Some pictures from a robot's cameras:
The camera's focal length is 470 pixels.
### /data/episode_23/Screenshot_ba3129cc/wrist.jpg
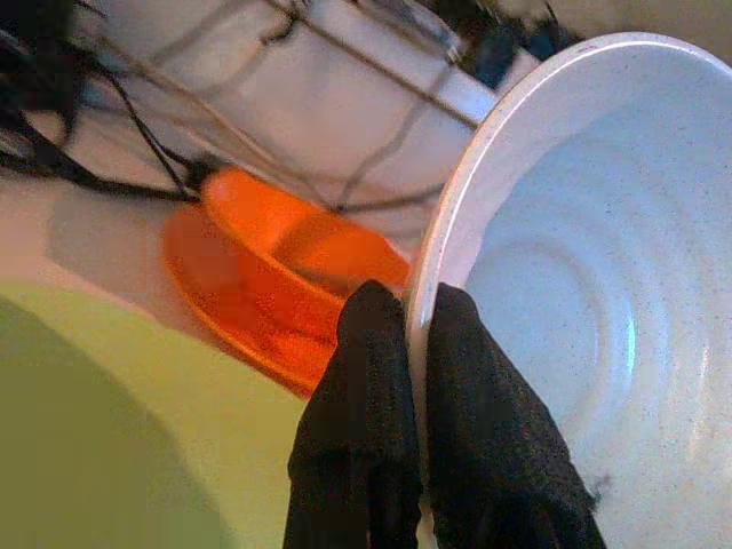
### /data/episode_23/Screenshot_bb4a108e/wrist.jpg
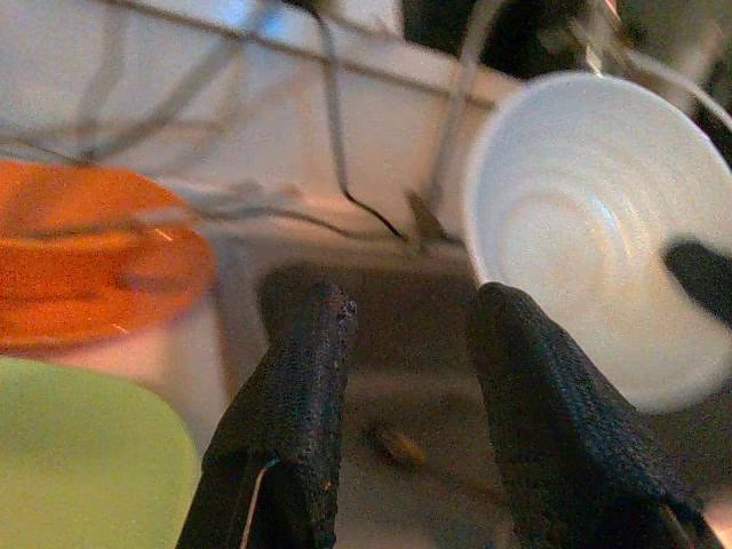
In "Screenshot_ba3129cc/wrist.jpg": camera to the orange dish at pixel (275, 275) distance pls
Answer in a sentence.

I'd estimate 0.277m.

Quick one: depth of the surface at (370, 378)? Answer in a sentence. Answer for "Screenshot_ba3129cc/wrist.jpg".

It's about 0.065m away.

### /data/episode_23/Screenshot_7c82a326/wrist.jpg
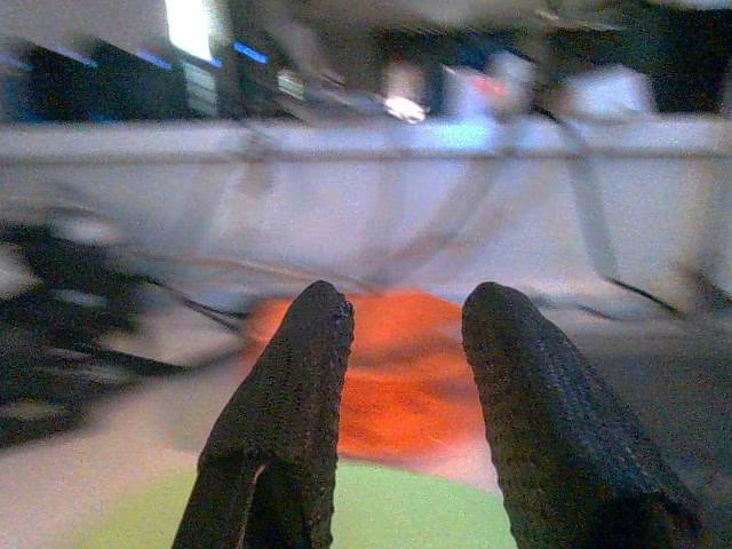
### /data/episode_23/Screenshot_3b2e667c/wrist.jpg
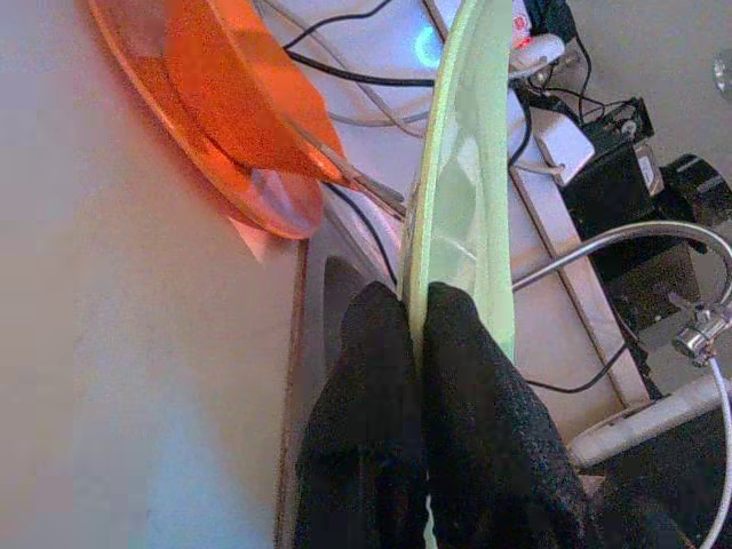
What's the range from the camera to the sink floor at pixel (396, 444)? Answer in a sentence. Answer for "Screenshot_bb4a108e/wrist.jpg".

The sink floor at pixel (396, 444) sits about 0.525m away.

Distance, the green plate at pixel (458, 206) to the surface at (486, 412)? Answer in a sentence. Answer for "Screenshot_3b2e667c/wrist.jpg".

My estimate is 0.119m.

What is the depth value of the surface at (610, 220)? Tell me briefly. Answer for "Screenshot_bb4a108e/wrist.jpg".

Estimated at 0.217m.

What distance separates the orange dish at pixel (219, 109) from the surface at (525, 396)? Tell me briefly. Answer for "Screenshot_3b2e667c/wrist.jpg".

Looks like 0.233m.

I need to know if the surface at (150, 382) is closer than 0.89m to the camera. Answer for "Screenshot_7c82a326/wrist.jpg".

yes

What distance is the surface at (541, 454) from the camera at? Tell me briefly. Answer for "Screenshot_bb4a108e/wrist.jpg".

0.066m, roughly.

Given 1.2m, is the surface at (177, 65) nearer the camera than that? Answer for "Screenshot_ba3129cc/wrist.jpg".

yes

